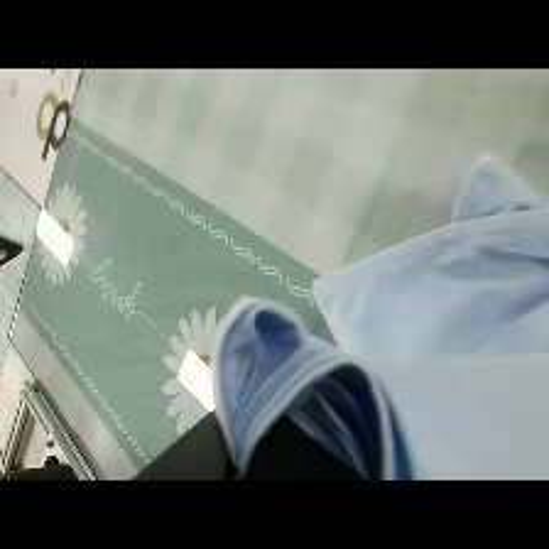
### So how far away from us is the spot at (295, 185) in this picture (m)? Reply in plain English.
I'd estimate 0.416 metres.

### Measure the straight-line distance from the spot at (42, 253) to the spot at (452, 292). (in m) Reply in plain English.
0.565 metres

### which one is more distant the spot at (42, 253) or the spot at (165, 133)
Reply in plain English.
The spot at (42, 253) is deeper.

### I want to know how far the spot at (202, 256) is from the camera. (in m) Reply in plain English.
I'd estimate 0.492 metres.

